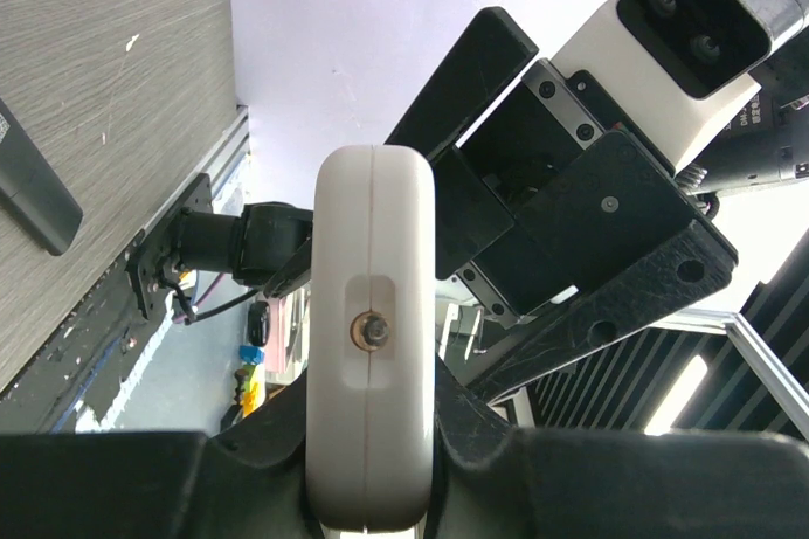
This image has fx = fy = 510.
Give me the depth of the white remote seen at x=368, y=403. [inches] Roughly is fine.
3 inches
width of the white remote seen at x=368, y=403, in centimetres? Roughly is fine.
2 centimetres
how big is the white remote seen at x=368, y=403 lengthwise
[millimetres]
58 millimetres
